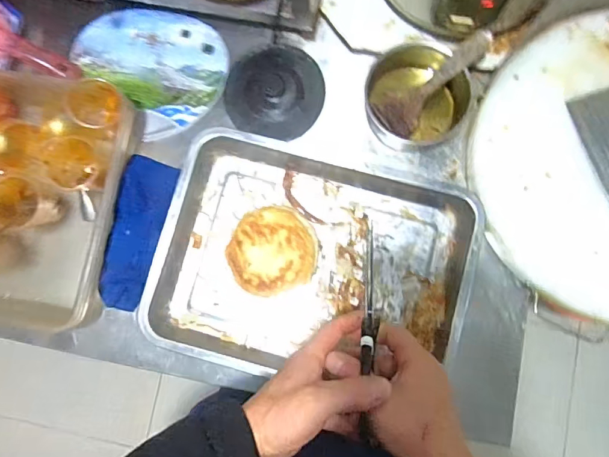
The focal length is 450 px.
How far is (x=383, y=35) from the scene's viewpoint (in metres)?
0.644

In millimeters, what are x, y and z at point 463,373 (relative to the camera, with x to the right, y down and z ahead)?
(209, 190, 591)

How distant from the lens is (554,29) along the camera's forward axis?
0.605m

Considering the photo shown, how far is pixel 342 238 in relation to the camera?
61.2 centimetres

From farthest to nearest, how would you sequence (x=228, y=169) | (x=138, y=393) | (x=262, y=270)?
(x=138, y=393) → (x=228, y=169) → (x=262, y=270)

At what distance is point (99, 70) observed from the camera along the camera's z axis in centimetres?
66.2

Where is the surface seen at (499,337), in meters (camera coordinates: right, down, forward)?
(0.258, 0.144, 0.594)

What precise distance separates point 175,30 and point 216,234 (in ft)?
1.046

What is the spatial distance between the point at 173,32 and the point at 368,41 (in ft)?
0.958

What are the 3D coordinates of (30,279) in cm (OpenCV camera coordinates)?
(-37.2, 7.0, 60.9)

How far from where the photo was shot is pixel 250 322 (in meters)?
0.603

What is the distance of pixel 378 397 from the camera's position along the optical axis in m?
0.353

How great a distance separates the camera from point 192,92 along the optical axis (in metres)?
0.656

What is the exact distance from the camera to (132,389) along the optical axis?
5.140 feet

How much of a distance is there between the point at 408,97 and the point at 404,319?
0.978 feet

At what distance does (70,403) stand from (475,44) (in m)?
1.573

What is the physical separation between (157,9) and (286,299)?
483 mm

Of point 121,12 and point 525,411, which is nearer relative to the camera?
point 121,12

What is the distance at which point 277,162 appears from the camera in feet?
2.067

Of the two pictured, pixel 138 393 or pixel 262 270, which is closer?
pixel 262 270

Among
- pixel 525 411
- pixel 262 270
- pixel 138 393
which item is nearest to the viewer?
pixel 262 270

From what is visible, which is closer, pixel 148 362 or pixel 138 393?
pixel 148 362

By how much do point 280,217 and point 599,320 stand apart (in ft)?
1.355
